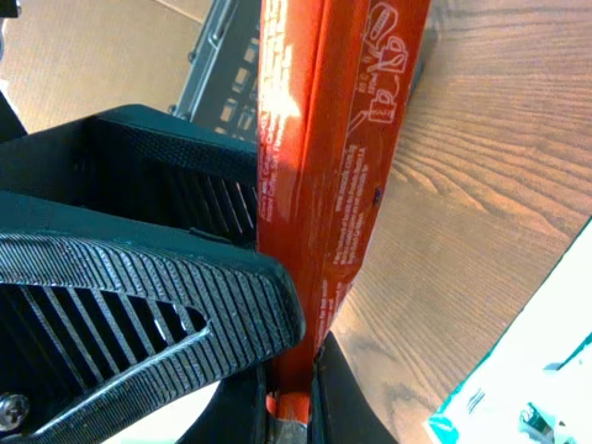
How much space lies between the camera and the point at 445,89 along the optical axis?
50.7cm

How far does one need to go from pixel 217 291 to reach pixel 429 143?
1.594 feet

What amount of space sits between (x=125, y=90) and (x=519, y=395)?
79.5 centimetres

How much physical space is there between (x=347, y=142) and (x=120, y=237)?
0.132 feet

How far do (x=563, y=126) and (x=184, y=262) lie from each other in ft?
1.29

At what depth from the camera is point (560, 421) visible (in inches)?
9.88

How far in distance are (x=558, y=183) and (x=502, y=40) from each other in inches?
7.93

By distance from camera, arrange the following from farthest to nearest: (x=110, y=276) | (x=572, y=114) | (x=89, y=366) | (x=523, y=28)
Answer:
(x=523, y=28), (x=572, y=114), (x=89, y=366), (x=110, y=276)

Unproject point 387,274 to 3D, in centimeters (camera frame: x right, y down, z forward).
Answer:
(11.2, 6.4, 49.6)

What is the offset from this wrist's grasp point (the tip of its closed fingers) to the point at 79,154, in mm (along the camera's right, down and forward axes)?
(-61, -54, 21)

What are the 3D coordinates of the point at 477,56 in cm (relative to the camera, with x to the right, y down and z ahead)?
(21.5, -19.6, 47.5)

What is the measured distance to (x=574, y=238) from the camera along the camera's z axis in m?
0.32

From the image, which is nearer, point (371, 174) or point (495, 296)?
point (371, 174)

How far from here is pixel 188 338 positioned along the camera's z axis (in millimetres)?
69

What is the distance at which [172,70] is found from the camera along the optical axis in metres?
0.79

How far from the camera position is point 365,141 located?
0.229ft

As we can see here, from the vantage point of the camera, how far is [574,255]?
0.30 metres

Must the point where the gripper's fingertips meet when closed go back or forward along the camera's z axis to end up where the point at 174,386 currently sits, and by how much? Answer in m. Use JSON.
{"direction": "back", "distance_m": 0.023}

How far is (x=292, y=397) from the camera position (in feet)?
0.24

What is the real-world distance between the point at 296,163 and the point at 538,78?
1.378 feet

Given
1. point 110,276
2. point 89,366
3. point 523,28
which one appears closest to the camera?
point 110,276

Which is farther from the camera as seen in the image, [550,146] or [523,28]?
[523,28]

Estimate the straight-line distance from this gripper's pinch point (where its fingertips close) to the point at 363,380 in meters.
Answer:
0.42

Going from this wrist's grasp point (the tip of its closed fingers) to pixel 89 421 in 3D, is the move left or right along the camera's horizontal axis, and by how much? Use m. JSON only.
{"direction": "left", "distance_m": 0.038}

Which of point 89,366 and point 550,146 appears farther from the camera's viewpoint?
point 550,146

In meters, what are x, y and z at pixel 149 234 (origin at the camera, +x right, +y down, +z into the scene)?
(-0.023, 0.002, 0.063)

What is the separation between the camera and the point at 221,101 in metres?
0.46
